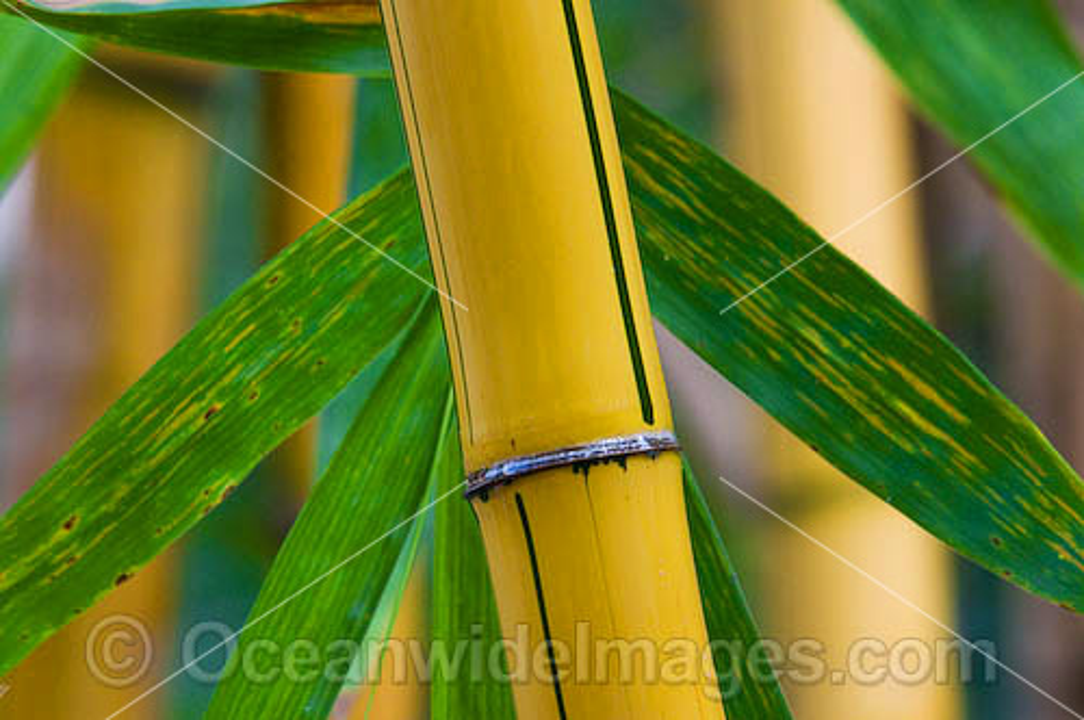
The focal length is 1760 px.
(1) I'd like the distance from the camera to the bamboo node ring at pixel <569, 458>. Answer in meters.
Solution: 0.575
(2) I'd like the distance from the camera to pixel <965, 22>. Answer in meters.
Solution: 0.783
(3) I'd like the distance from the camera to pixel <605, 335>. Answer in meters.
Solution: 0.584
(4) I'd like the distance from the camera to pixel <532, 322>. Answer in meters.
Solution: 0.579
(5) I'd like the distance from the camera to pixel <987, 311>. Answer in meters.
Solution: 0.831
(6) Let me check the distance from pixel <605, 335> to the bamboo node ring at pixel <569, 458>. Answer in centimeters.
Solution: 4.3
